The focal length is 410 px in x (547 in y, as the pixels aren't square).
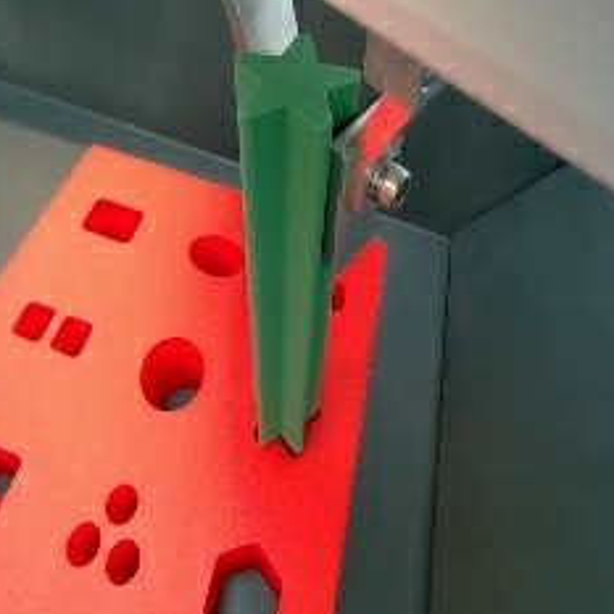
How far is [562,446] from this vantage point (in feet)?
0.743

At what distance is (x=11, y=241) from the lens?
31.9 centimetres

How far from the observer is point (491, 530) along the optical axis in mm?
232

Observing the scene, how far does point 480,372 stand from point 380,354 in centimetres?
7.0

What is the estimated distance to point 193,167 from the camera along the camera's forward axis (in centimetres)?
37.7

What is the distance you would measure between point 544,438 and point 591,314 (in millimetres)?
64

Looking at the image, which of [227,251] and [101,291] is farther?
[227,251]

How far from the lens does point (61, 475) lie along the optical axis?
7.92 inches

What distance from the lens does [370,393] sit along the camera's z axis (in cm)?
29.7

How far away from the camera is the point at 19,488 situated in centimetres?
19.6

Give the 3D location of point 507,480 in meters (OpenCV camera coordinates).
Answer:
(0.114, 0.075, 0.238)

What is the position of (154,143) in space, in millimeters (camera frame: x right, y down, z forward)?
(-146, -117, 385)

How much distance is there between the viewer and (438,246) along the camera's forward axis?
367mm

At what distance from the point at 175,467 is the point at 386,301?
192mm

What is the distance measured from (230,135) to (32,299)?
201 mm

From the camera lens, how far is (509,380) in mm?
266

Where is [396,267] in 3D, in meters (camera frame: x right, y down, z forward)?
(0.076, -0.025, 0.351)

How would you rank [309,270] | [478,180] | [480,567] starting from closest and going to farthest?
[309,270] < [480,567] < [478,180]

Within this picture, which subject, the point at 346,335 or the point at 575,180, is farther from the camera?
the point at 575,180

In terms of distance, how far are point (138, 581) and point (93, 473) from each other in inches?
1.85

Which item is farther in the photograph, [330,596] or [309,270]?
[330,596]

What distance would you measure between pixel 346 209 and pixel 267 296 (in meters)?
0.041

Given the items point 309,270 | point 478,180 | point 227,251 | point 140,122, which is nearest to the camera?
point 309,270
